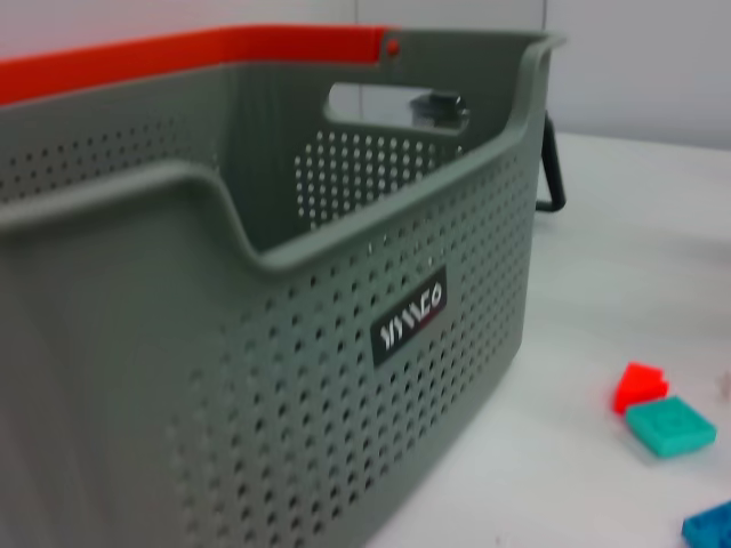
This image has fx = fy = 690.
How far into the scene is the red block at (639, 387), counting from the camera in cm? Answer in a sentence.

From the lens, the red block at (639, 387) is about 38.5 cm away.

Checking: how far is the blue block at (708, 529) from my camera right now in cm? Answer in a sentence.

The range from the camera to the blue block at (708, 529) is 29.6 cm.

How much distance separates the camera from the teal block at (673, 426) in cm? Answer in a sentence.

The image puts the teal block at (673, 426) at a depth of 35.9 cm.

